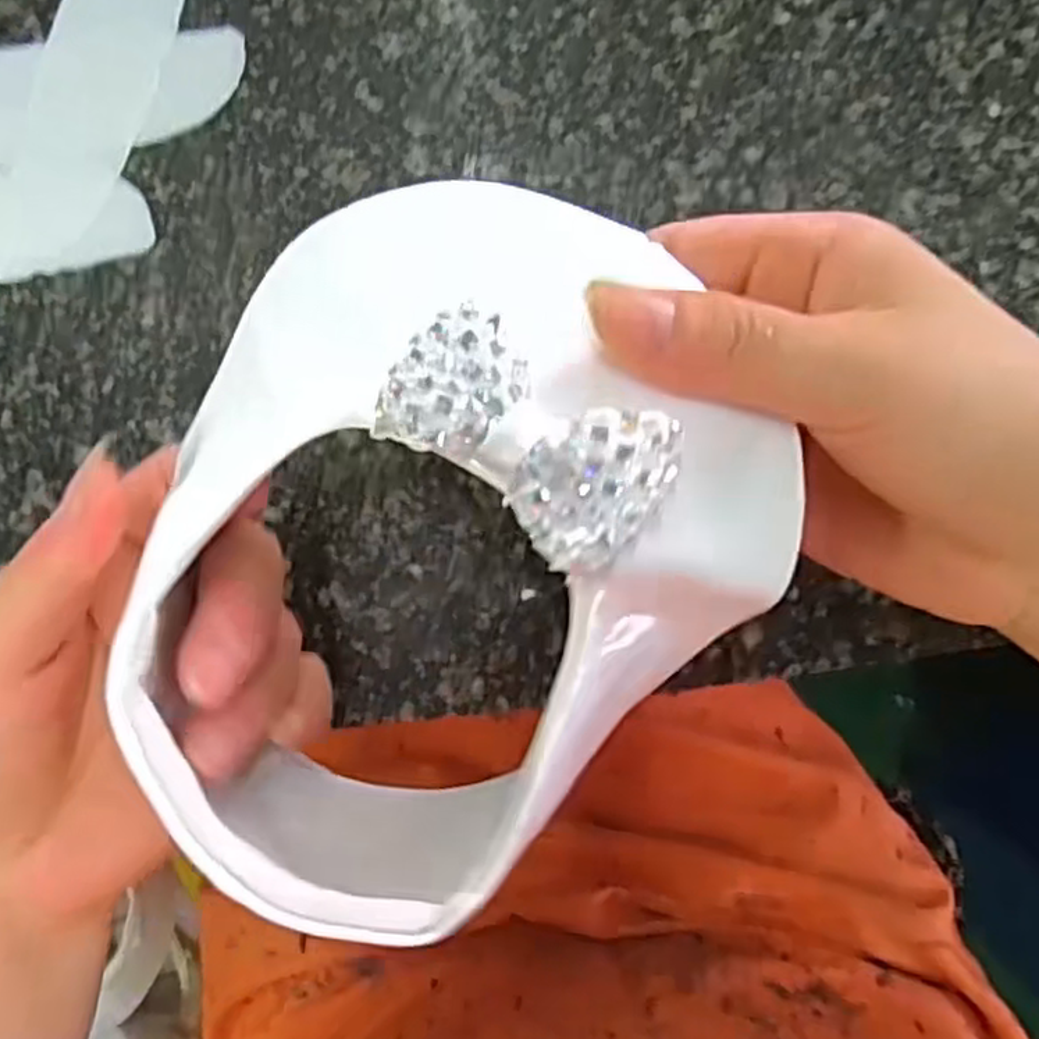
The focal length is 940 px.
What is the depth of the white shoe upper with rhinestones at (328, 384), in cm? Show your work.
Opposite edges: (688, 272), (159, 824)
Physical span ≈ 16.5 cm
Apparent span = √((688 − 159)² + (824 − 272)²) = 765 px
Distance = focal length × physical span / apparent span = 940 × 16.5 / 765 = 20.3 cm
